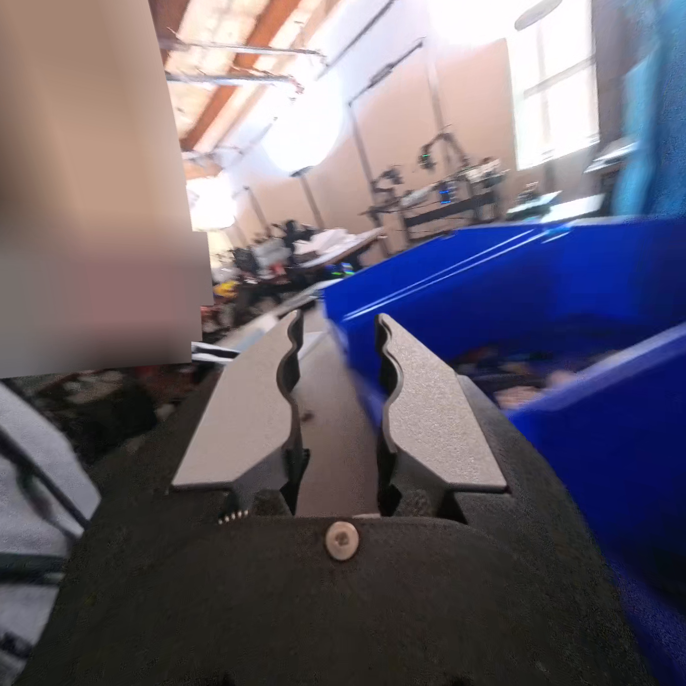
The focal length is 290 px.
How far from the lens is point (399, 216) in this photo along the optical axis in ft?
12.680

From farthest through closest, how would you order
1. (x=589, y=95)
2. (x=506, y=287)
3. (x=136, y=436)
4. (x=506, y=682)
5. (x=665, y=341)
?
(x=589, y=95) > (x=136, y=436) > (x=506, y=287) > (x=665, y=341) > (x=506, y=682)

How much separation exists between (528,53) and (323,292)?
3.875m

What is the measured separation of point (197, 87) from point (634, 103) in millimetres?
5872

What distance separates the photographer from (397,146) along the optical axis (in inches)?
144.24

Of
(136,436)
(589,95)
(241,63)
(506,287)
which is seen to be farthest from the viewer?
(241,63)

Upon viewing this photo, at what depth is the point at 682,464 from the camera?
14.3cm

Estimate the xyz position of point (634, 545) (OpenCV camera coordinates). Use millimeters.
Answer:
(151, 105, 149)

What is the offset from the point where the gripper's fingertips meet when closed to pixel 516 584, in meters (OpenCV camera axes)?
(0.029, 0.053, -0.107)

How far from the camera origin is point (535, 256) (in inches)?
12.81

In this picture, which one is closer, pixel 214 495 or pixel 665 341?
pixel 214 495

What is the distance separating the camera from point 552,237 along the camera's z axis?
1.138 ft

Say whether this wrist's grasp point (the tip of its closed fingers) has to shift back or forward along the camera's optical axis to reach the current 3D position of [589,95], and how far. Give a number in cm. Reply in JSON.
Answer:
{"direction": "forward", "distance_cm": 230.1}

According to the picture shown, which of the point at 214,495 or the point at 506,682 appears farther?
the point at 214,495

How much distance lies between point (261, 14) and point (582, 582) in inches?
206.80

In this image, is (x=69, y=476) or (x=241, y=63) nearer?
(x=69, y=476)

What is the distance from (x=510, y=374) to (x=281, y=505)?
0.291 metres

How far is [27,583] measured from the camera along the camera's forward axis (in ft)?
0.522

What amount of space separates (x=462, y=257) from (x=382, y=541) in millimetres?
572

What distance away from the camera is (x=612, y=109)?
2.368m

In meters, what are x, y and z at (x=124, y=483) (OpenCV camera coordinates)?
(-0.047, 0.030, 0.062)

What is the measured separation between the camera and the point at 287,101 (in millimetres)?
4357

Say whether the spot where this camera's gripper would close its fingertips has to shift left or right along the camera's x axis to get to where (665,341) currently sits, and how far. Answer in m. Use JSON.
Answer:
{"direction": "right", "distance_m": 0.148}

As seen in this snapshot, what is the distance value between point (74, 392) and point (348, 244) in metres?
2.029

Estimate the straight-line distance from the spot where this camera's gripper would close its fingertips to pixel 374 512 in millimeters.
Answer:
164

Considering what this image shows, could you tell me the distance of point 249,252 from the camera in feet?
5.160

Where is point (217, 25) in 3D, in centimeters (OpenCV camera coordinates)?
(-143.5, -363.2, 329.7)
